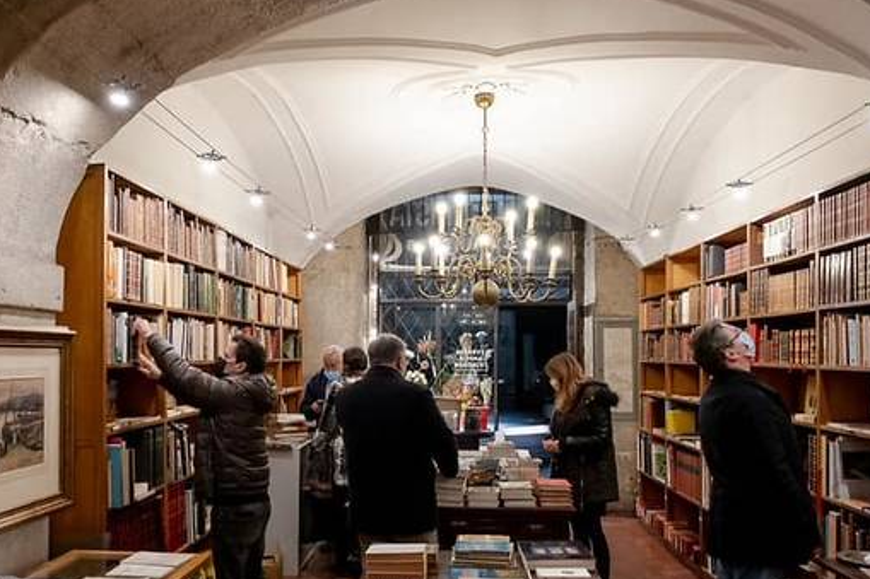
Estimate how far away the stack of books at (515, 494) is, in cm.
409.0
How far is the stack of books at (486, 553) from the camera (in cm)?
313.1
